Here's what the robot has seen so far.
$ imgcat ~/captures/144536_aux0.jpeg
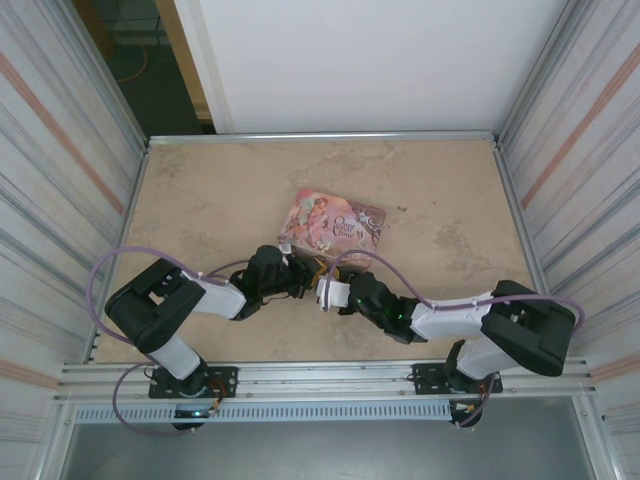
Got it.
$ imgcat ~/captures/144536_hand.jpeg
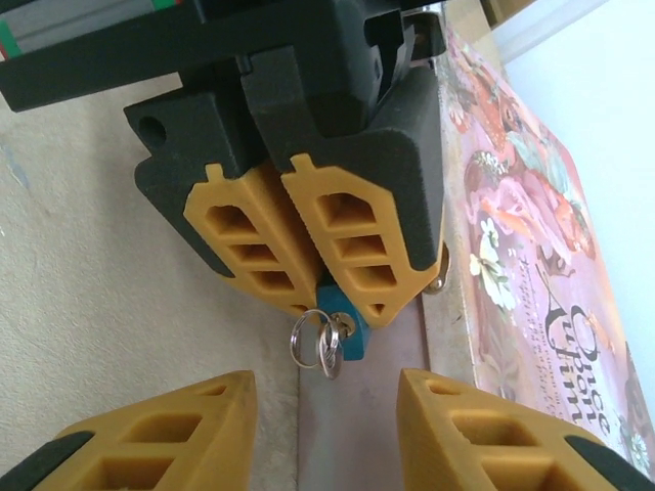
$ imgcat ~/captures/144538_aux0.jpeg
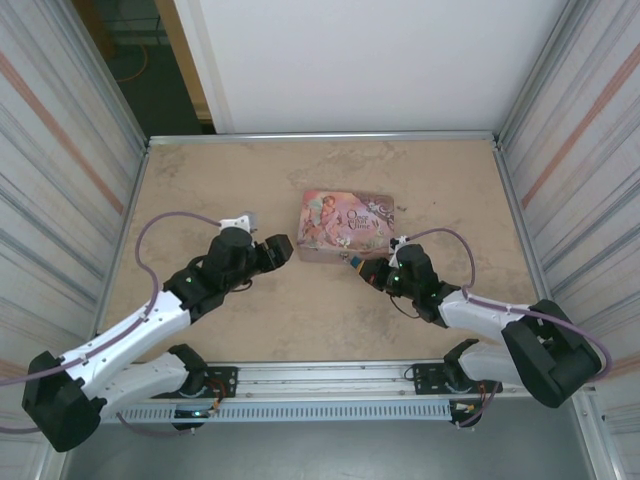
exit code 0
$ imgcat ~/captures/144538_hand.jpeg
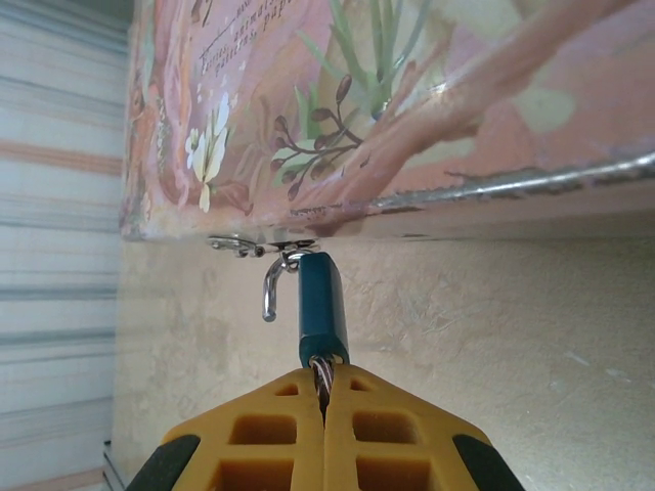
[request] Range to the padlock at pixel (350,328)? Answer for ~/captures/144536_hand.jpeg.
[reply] Roughly 0.111 m
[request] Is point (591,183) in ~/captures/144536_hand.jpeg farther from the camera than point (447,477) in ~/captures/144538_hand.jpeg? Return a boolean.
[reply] True
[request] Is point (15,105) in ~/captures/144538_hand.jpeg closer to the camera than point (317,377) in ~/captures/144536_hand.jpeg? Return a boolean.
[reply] False
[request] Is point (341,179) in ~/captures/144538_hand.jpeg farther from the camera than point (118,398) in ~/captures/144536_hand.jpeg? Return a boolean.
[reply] False
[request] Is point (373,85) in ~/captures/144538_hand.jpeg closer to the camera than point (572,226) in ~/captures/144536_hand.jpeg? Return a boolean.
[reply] True
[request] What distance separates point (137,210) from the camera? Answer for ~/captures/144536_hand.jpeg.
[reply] Roughly 0.148 m
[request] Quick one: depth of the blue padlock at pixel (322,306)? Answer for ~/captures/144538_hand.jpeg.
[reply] Roughly 0.097 m
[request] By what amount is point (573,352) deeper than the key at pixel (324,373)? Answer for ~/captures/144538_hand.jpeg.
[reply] Roughly 0.027 m
